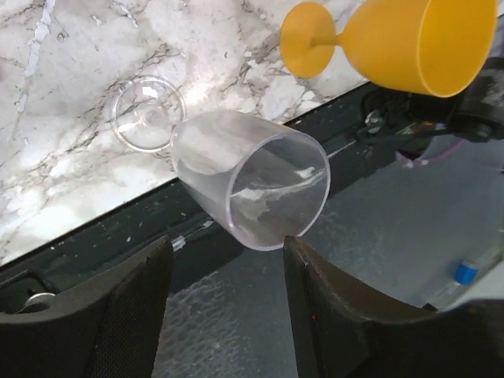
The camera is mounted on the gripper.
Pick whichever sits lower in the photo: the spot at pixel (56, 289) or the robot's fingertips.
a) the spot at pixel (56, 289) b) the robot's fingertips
a
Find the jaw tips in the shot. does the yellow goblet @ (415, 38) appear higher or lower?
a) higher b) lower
a
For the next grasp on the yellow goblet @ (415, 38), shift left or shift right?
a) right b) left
a
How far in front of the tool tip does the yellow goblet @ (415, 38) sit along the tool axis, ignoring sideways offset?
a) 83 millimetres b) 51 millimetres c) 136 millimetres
c
